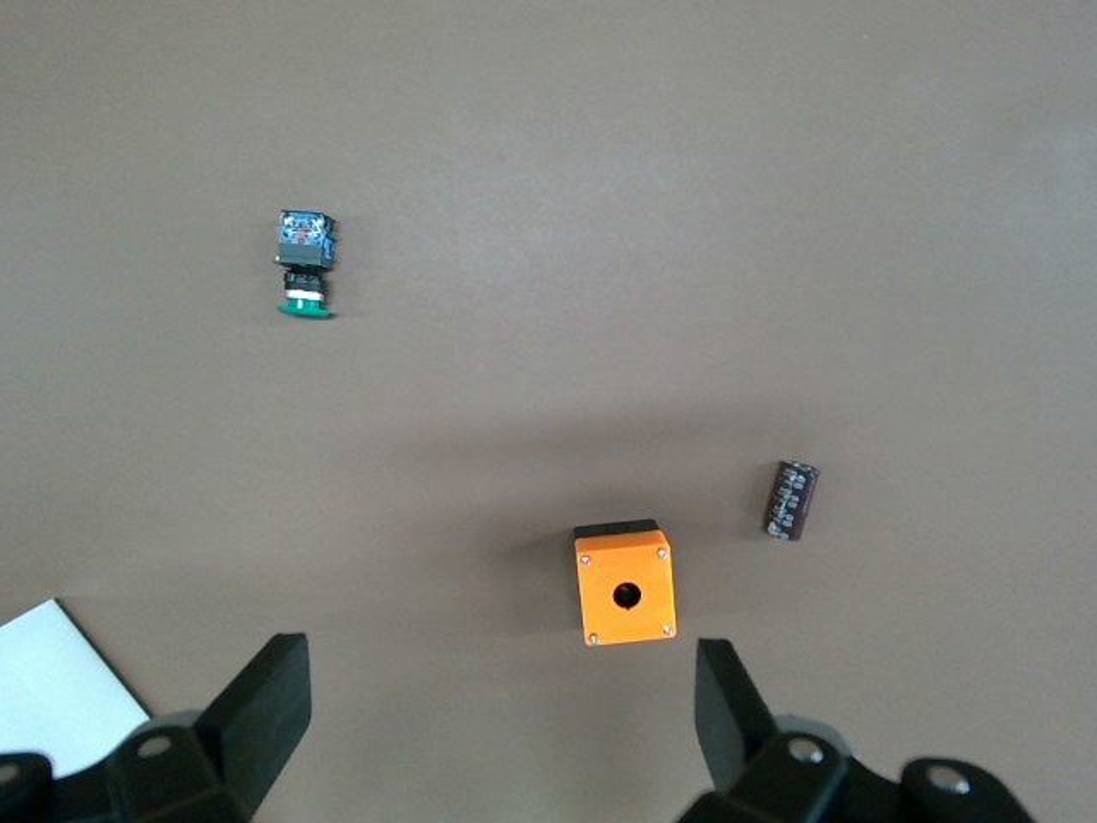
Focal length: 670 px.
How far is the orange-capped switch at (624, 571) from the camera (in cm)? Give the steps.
Physical size ≈ 9.3 cm
Edge pixels: (620, 523), (631, 641)
Size in pixels = √((631 - 620)² + (641 - 523)²) = 119 px
Distance from the camera = focal length × physical size / size in pixels = 670 × 9.3 / 119 = 52.4 cm
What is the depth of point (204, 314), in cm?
53.6
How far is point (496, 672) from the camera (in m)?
0.590
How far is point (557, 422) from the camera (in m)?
0.554
